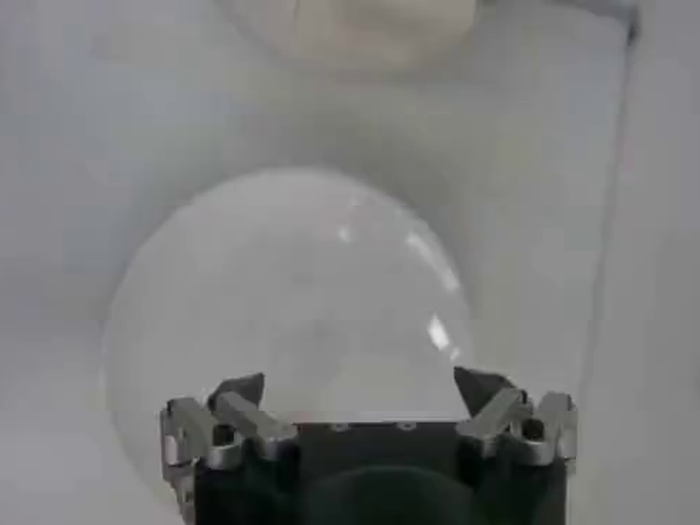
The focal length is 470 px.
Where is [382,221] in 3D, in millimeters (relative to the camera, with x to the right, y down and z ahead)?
(28, -36, 414)

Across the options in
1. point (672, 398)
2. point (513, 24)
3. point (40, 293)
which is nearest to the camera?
point (40, 293)

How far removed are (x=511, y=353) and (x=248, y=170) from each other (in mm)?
310

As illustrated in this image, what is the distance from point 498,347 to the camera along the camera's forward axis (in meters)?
0.47

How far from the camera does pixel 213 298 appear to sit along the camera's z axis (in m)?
0.38

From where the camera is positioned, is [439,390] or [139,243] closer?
[139,243]

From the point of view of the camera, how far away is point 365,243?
1.365 feet

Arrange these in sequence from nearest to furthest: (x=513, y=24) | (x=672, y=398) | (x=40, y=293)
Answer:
(x=40, y=293), (x=672, y=398), (x=513, y=24)

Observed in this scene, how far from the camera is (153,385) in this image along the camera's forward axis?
14.36 inches

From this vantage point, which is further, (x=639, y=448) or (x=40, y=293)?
(x=639, y=448)

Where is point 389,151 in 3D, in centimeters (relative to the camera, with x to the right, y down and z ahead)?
(3.7, -10.3, 43.9)

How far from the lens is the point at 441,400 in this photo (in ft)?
1.45

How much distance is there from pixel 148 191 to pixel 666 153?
49.1cm

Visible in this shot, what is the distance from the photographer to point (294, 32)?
0.41m

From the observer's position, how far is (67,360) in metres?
0.35

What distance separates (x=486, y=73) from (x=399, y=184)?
0.496ft

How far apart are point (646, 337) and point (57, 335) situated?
52.4 cm

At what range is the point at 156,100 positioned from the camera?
0.38 metres

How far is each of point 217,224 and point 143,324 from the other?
0.10 meters

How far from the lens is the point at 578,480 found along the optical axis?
0.49 meters

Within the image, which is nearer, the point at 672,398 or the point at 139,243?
the point at 139,243

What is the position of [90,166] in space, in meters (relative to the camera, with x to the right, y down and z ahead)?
(-0.207, -0.077, 0.365)

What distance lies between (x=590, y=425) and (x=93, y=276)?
50.0cm
